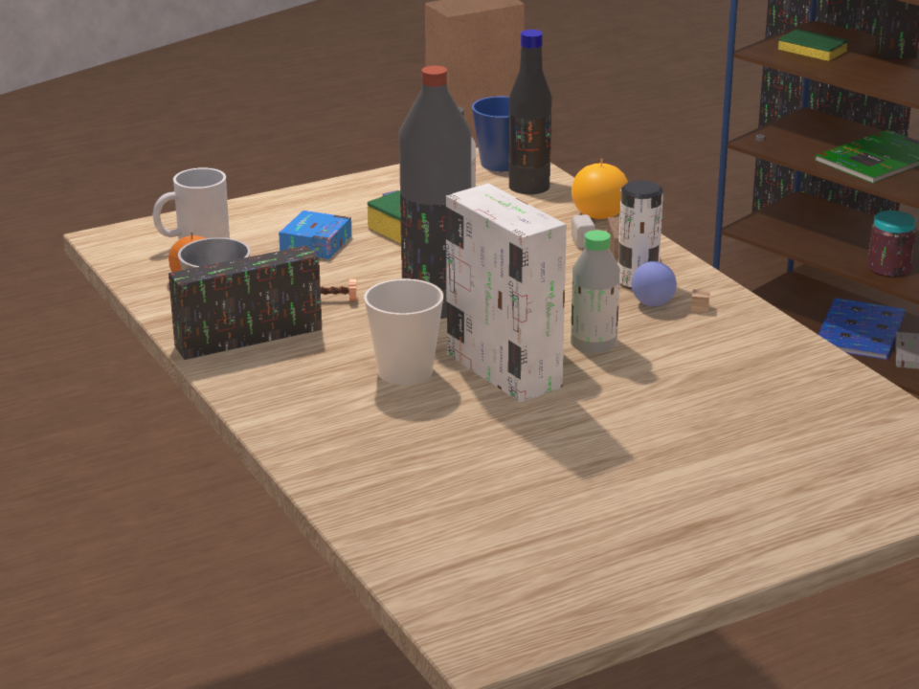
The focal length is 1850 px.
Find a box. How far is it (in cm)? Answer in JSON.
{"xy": [245, 301], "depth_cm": 221.7}
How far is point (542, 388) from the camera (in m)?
2.13
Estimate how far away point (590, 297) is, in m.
2.19
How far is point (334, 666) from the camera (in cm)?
288.0
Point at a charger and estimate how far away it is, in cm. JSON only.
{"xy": [580, 228], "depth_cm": 247.4}
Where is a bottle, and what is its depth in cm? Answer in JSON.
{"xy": [431, 177], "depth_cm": 221.9}
